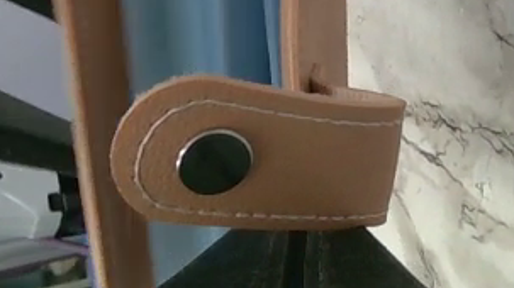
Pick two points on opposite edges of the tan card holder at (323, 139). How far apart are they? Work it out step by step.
Physical size ≈ 5.3 cm
Edge pixels: (73, 94), (345, 50)
Size in pixels = sqrt((345 - 73)^2 + (94 - 50)^2) = 276 px
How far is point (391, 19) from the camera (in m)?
0.304
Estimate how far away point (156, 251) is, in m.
0.150
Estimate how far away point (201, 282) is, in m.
0.083
